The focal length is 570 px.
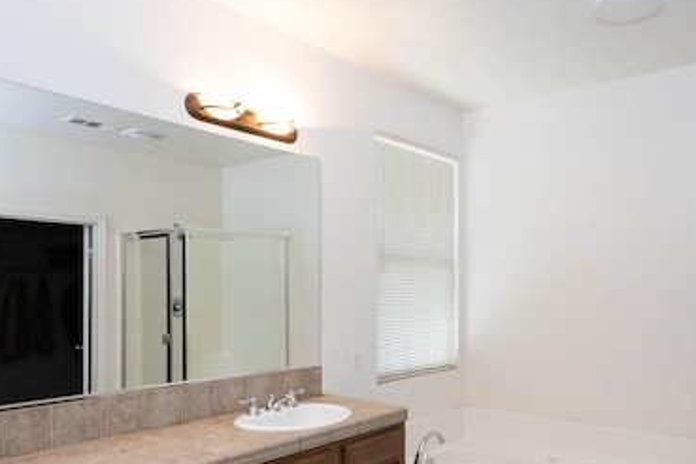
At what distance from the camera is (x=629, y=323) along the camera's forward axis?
10.2ft

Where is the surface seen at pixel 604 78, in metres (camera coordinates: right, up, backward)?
(1.51, 0.90, -3.22)

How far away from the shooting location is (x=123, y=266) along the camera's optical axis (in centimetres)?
225

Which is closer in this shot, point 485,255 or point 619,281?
point 619,281

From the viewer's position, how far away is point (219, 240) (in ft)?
8.53

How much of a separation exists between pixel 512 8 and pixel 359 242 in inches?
55.4

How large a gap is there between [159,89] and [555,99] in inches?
92.7

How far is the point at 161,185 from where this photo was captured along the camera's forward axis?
94.9 inches

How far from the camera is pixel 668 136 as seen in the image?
304 cm

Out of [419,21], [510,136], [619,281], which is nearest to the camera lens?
[419,21]

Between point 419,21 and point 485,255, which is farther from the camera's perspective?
point 485,255

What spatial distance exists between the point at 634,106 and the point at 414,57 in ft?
4.36

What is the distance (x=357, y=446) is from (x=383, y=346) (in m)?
1.06

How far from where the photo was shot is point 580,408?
3277 mm

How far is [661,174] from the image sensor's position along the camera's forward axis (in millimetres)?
3054

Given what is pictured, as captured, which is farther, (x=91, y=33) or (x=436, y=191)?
(x=436, y=191)

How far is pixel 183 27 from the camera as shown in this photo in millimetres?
2472

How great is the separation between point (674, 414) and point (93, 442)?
2828mm

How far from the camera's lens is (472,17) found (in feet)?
8.51

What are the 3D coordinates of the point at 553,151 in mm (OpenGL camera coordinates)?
(1316, 507, -3515)

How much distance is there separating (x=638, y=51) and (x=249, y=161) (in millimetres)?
2044

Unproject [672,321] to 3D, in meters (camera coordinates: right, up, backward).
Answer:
(1.81, -0.50, -2.95)

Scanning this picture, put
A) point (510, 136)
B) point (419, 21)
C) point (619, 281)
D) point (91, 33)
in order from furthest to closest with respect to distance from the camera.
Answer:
point (510, 136), point (619, 281), point (419, 21), point (91, 33)
